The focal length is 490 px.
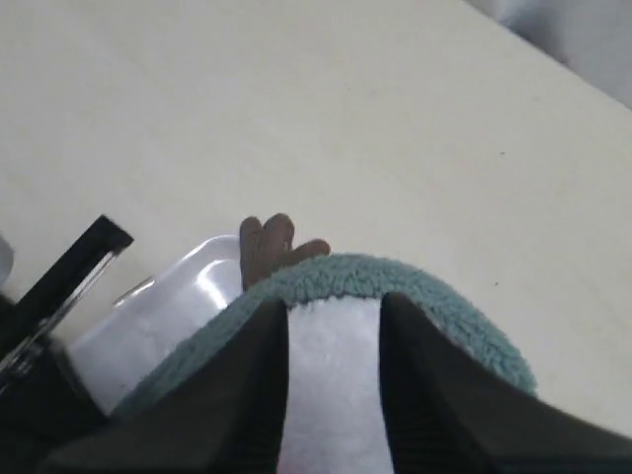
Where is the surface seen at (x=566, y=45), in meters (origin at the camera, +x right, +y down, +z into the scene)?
(0.226, -0.154, 0.442)

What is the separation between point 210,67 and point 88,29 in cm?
12.2

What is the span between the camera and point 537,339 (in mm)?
353

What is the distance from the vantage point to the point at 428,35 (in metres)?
0.46

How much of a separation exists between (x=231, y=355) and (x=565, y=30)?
0.46m

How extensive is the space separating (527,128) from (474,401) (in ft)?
1.31

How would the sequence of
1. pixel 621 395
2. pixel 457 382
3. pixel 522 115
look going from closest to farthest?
pixel 457 382 → pixel 621 395 → pixel 522 115

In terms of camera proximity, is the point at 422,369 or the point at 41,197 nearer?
the point at 422,369

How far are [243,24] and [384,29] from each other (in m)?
0.13

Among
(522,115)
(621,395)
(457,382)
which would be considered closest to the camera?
(457,382)

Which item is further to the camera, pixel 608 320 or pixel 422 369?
pixel 608 320

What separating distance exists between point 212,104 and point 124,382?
0.764ft

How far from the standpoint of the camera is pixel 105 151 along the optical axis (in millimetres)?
402

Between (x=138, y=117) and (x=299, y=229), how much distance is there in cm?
17.1

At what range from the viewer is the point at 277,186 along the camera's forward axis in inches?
15.52

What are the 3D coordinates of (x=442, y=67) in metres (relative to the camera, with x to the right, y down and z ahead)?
(0.116, -0.136, 0.444)

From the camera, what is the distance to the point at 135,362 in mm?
333

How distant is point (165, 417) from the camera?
6.6 centimetres

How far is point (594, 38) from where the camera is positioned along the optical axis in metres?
0.42

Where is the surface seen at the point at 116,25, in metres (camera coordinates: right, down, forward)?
(-0.184, -0.178, 0.455)

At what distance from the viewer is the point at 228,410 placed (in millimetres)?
67

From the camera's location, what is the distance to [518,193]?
39.8cm

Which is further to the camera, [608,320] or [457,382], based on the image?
[608,320]
